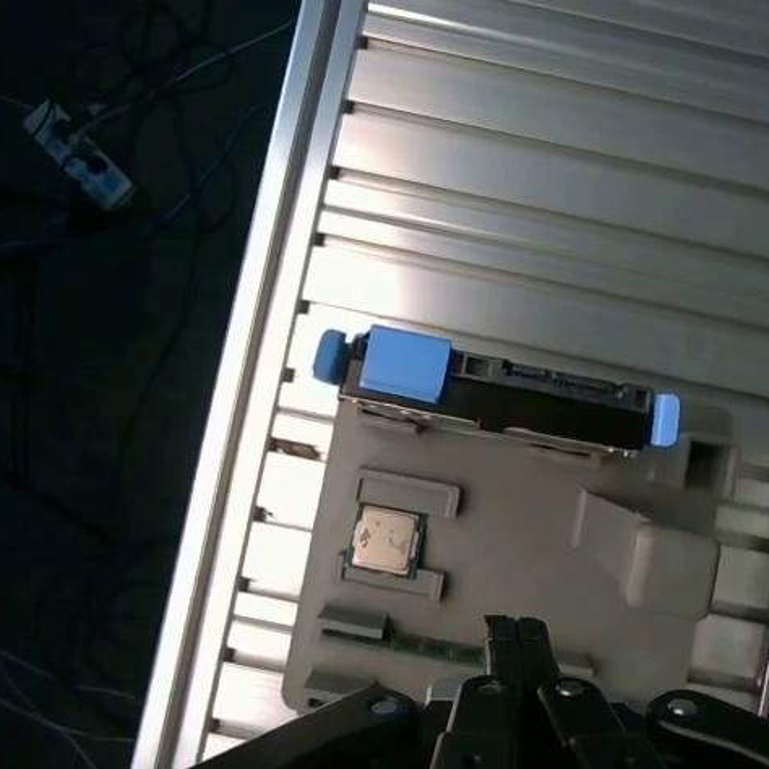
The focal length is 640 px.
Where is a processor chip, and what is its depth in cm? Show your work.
Location: (386, 534)
Endpoints: (354, 535), (418, 546)
Size in pixels = √((418 − 354)² + (546 − 535)²) = 65 px
Actual size ≈ 3.5 cm
Depth = focal length × actual size / size in pixels = 640 × 3.5 / 65 = 34.5 cm
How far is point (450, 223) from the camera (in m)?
0.368
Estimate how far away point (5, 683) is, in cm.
115.3
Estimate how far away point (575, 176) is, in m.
0.370
